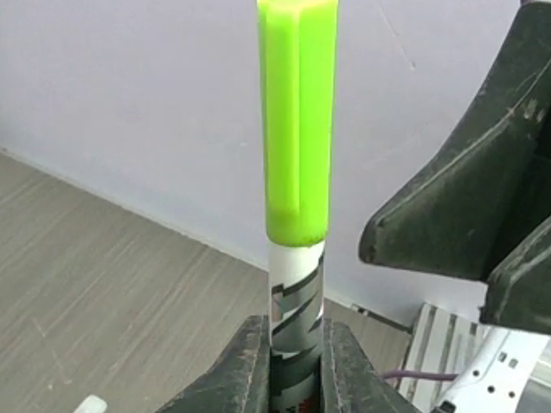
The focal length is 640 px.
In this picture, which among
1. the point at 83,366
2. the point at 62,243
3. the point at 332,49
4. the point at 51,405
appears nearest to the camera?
the point at 332,49

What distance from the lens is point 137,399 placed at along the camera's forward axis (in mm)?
653

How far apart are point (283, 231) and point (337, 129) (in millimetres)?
682

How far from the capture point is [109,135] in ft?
2.989

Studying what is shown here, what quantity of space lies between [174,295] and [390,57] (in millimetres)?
378

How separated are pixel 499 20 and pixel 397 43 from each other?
0.108 m

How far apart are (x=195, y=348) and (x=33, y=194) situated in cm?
33.3

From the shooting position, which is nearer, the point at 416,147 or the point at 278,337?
the point at 278,337

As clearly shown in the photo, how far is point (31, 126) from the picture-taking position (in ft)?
3.126

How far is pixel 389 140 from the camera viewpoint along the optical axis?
0.764m

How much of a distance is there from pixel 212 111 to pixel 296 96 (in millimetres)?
746

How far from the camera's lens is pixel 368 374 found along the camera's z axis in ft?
0.338

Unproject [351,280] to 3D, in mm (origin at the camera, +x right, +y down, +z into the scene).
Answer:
(107, 103, 879)

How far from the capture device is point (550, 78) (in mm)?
213

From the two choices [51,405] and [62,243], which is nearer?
[51,405]

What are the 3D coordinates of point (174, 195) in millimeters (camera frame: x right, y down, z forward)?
(-143, -14, 920)

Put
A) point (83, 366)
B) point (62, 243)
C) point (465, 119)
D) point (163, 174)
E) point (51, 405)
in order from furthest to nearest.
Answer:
point (163, 174) → point (62, 243) → point (83, 366) → point (51, 405) → point (465, 119)

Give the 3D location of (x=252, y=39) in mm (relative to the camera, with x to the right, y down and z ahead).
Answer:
(-26, -194, 766)

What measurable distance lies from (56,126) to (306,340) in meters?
0.890

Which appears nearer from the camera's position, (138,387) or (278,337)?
(278,337)

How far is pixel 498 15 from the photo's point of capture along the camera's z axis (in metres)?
0.654

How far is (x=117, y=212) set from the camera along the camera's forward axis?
888 mm

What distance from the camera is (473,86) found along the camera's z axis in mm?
698
